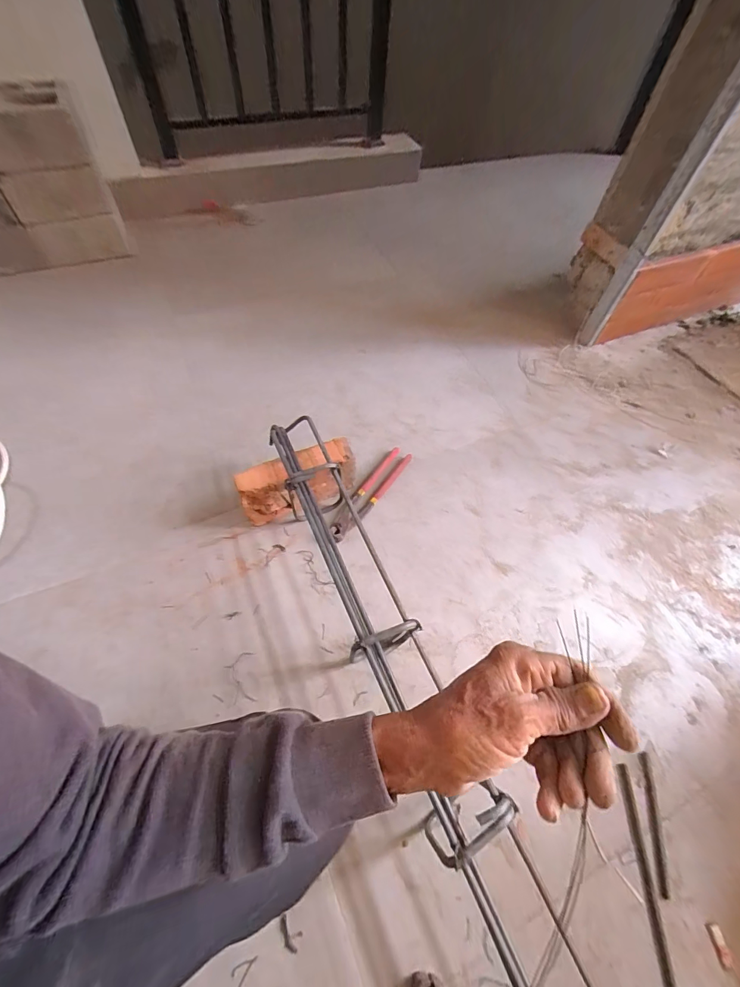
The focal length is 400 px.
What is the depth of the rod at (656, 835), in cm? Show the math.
Endpoints: (643, 750), (666, 901)
Actual size ≈ 18.7 cm
Size in pixels = √((666 − 643)² + (901 − 750)²) = 153 px
Distance = focal length × actual size ÷ size in pixels = 400 × 18.7 ÷ 153 = 48.9 cm
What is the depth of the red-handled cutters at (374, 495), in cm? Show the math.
Endpoints: (409, 454), (334, 538)
Actual size ≈ 20.1 cm
Size in pixels = √((409 − 334)² + (538 − 454)²) = 113 px
Distance = focal length × actual size ÷ size in pixels = 400 × 20.1 ÷ 113 = 71.2 cm
